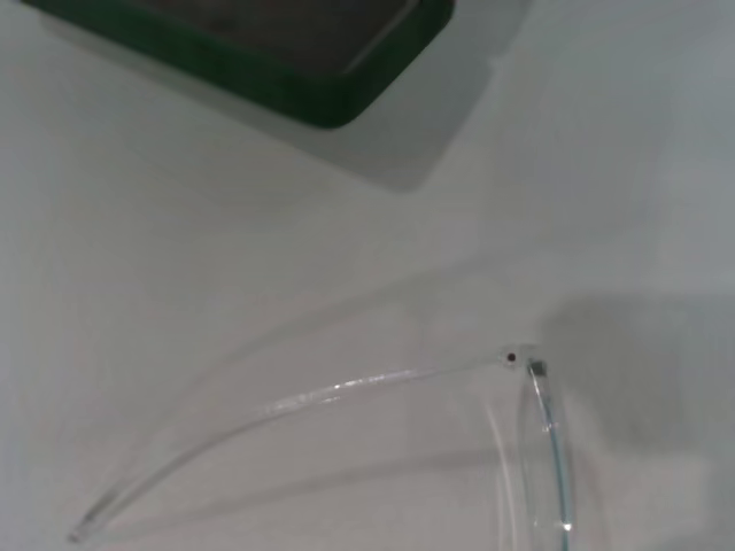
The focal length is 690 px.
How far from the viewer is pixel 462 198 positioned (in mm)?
260

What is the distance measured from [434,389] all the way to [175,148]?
12.8 cm

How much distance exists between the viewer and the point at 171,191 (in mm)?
249

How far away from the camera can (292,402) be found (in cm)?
23.2

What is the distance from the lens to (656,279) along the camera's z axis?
10.14 inches

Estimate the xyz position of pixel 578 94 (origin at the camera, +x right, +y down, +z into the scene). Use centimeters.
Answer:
(8.1, -7.2, 27.8)

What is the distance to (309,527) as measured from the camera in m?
0.220

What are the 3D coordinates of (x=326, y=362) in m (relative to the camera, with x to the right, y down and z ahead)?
(-0.017, 0.029, 0.237)

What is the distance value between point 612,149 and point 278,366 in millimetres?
153

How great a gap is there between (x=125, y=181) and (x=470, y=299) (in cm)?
13.0

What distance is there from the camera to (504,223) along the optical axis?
10.18 inches

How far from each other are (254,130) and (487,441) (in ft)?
0.459

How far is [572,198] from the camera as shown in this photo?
0.264 m

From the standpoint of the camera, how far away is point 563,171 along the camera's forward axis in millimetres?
267

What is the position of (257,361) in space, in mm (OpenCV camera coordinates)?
(-40, 28, 235)

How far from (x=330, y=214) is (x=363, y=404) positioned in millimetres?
70

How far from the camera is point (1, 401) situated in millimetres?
223
